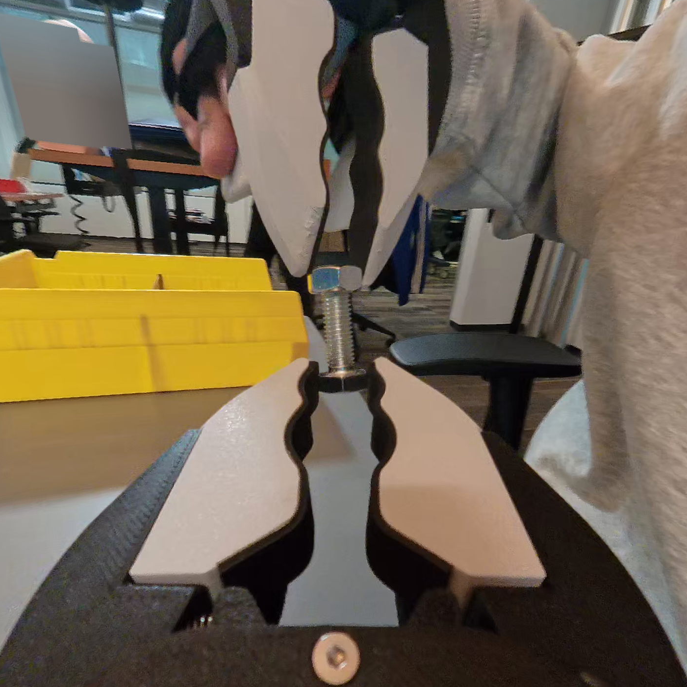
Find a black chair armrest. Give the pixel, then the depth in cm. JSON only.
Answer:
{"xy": [484, 354], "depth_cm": 44.5}

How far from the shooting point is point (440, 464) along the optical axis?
0.082m

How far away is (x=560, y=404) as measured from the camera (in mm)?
327

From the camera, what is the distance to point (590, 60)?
0.971 ft

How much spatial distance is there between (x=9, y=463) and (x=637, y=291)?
408 millimetres

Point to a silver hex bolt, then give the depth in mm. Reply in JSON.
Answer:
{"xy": [339, 326], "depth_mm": 129}

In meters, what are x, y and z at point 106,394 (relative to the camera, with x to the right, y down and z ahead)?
(-0.224, 0.052, 0.370)

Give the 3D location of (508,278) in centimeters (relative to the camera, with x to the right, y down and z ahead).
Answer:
(124.4, -45.9, 306.1)

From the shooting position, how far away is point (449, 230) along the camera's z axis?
509.8 centimetres

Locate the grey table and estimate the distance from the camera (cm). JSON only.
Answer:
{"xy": [0, 479], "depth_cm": 25.4}

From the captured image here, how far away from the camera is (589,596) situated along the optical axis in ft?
0.184

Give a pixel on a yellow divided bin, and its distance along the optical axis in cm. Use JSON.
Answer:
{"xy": [117, 342], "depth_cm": 34.8}

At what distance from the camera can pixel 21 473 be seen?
260 mm

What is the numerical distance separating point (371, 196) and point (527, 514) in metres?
0.111

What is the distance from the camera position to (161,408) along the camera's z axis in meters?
0.357

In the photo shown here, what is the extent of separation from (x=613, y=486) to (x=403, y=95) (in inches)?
9.48

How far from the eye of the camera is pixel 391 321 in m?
3.336

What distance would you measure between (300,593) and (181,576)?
0.161 metres

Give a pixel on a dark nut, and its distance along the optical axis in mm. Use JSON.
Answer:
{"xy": [341, 381], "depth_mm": 129}
